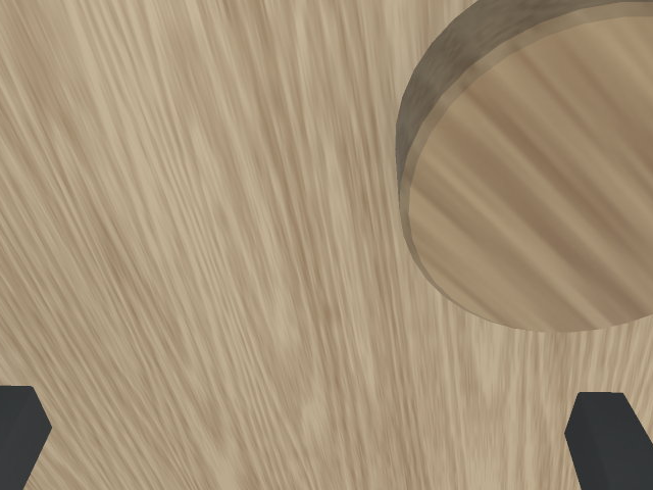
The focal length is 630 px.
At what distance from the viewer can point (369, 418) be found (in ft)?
0.522

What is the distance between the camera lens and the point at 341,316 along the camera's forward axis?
138 mm

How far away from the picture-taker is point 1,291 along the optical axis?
0.138 m

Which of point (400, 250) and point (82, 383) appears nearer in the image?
point (400, 250)

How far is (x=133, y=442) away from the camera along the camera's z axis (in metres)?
0.170

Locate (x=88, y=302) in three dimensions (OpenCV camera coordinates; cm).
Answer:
(-5.1, 1.2, 13.9)

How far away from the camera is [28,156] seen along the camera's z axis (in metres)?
0.117

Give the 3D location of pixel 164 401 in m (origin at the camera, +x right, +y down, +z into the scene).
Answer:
(-0.040, 0.039, 0.159)

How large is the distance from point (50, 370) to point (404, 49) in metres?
0.112

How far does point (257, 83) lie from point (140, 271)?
50 millimetres

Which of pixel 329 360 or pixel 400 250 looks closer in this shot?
pixel 400 250

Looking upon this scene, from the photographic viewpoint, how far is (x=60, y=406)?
0.162m

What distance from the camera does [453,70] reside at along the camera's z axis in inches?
3.33

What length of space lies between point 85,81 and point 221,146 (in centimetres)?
2.5

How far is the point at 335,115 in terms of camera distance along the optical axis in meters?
0.108

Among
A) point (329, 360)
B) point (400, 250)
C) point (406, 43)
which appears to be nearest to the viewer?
point (406, 43)

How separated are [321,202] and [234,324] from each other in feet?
0.126
